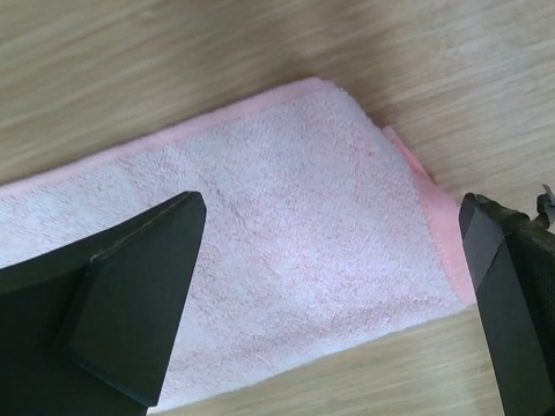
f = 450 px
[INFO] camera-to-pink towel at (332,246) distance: 23.1 centimetres.
